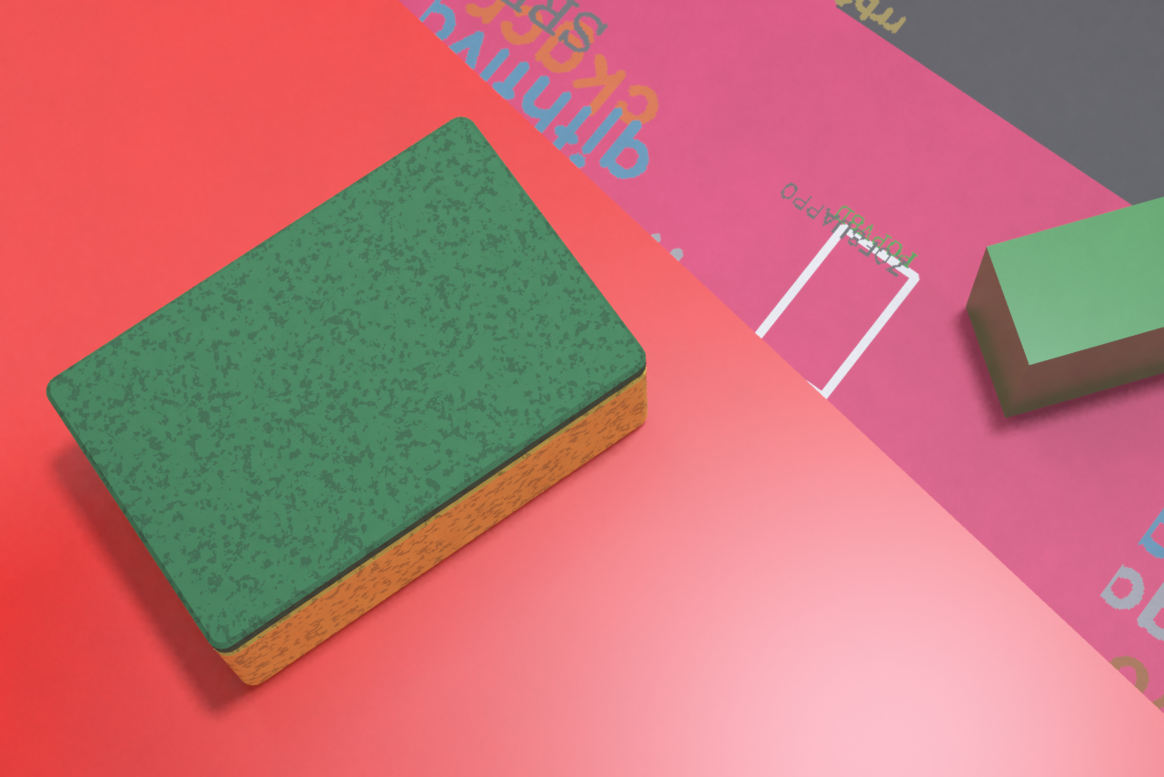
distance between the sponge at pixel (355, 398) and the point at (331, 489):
2 cm
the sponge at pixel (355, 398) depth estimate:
49 cm
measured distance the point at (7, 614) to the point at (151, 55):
13 cm
